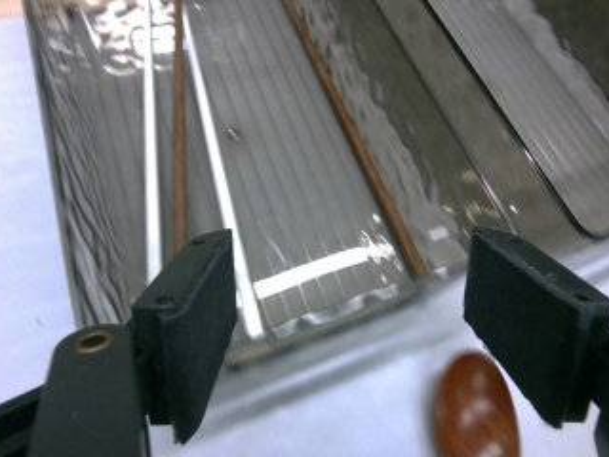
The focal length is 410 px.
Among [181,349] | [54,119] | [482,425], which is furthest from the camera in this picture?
[482,425]

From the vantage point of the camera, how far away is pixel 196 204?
226mm

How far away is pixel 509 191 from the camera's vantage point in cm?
25.8

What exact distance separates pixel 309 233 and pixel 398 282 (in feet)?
0.183

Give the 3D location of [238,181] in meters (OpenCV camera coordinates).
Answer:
(-0.037, -0.026, 0.235)

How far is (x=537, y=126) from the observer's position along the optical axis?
0.284 metres

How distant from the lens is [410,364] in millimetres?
207

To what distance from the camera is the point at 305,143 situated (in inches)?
9.91

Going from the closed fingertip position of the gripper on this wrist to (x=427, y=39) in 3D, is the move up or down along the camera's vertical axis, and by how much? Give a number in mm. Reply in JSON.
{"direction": "up", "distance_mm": 105}

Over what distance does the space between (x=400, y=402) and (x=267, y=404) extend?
6.5 centimetres

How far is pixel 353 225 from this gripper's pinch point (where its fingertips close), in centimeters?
12.2

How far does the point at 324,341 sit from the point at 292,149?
114mm

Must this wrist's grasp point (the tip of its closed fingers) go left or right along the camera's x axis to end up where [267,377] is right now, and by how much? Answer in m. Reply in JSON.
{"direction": "left", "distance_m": 0.031}

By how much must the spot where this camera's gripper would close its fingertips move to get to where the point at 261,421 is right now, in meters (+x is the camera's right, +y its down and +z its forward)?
(-0.033, 0.080, 0.075)

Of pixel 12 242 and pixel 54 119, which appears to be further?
pixel 12 242

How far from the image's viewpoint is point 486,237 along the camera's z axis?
92mm

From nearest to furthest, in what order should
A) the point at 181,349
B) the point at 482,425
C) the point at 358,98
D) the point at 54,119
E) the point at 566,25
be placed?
the point at 181,349 → the point at 54,119 → the point at 482,425 → the point at 358,98 → the point at 566,25

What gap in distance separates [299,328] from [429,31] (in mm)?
164

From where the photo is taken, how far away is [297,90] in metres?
0.268

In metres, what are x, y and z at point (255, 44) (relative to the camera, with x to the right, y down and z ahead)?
(-0.033, -0.124, 0.280)

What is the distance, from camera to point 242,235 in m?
0.222

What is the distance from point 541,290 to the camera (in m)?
0.073

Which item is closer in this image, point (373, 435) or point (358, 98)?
point (373, 435)

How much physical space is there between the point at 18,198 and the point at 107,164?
0.152 feet

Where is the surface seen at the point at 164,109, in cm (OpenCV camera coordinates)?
(-8.3, -7.1, 24.9)

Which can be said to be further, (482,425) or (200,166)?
(200,166)

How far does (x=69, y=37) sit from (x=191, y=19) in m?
0.076
